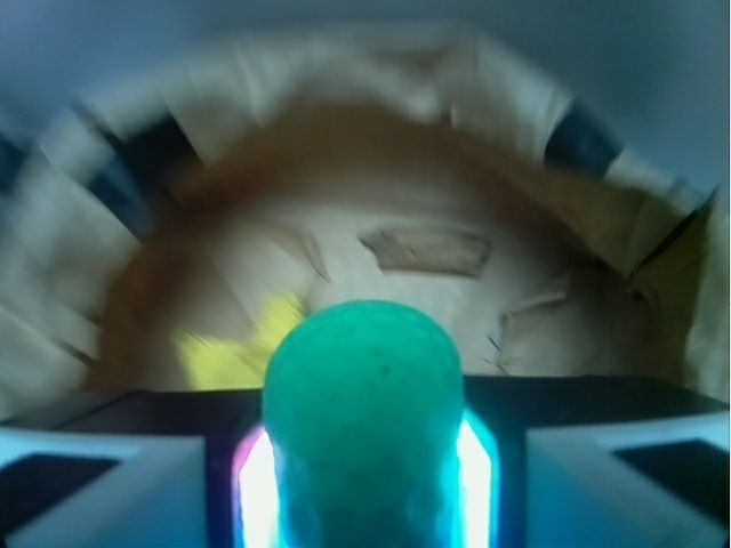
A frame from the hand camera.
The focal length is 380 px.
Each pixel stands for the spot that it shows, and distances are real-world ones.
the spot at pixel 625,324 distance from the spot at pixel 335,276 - 152 millimeters
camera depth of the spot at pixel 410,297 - 203 millimeters
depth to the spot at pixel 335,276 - 205 millimeters
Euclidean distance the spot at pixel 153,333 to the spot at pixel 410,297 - 142 millimeters
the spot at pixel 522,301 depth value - 197 millimeters
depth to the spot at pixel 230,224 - 211 millimeters
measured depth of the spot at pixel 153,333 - 204 millimeters
